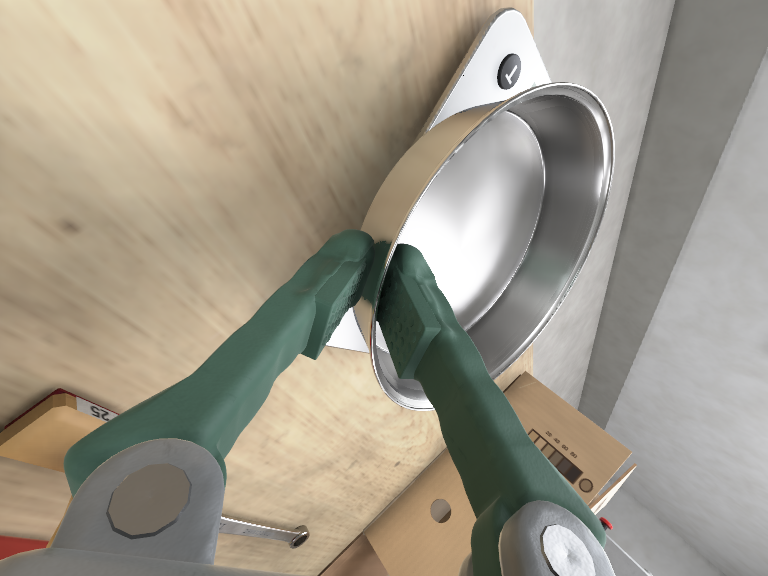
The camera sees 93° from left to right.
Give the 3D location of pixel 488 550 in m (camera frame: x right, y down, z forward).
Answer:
(0.019, 0.048, 0.067)

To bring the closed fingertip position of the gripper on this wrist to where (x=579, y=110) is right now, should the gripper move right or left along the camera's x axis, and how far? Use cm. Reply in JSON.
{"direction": "right", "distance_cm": 8.2}

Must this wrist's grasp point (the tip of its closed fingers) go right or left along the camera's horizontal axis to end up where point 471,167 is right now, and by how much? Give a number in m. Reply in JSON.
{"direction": "right", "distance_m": 0.042}

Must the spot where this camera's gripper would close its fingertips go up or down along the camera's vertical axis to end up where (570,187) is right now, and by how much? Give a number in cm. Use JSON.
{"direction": "up", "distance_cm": 4.6}

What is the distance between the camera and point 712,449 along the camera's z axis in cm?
400.3

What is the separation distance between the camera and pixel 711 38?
74.00 inches

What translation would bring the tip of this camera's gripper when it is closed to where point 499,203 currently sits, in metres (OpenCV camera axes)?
(0.062, -0.035, 0.048)

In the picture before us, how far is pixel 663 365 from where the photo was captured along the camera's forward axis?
3.754 metres

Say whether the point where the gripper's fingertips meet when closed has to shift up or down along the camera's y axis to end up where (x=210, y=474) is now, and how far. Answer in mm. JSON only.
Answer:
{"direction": "down", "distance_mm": 34}

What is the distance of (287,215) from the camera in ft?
0.633

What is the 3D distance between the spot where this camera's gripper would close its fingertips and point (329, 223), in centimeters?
8.6

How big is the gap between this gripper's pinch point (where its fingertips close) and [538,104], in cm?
9.3

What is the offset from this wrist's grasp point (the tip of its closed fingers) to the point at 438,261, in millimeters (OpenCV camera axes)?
(31, -6, 41)

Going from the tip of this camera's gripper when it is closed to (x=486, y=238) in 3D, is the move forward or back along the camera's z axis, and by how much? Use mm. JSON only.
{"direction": "forward", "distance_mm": 56}

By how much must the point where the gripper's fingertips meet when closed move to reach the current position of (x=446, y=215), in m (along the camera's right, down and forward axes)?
(0.032, -0.026, 0.029)

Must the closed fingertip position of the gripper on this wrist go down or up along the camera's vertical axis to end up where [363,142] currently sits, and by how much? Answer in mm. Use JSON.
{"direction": "up", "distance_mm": 72}

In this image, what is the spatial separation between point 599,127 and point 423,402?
0.143 meters

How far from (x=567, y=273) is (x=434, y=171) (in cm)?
14.2

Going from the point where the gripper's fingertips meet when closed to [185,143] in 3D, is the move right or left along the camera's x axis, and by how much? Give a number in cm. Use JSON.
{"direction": "left", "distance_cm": 7.6}
